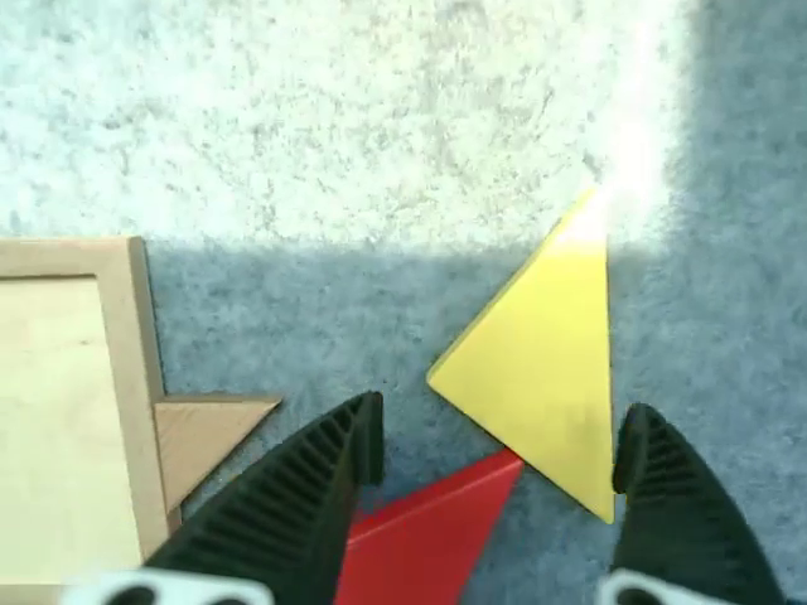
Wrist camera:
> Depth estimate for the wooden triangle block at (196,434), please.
Roughly 15.7 centimetres.
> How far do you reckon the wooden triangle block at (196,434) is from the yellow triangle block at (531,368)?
Roughly 9.3 centimetres.
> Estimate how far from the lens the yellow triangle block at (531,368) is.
Roughly 15.2 centimetres.
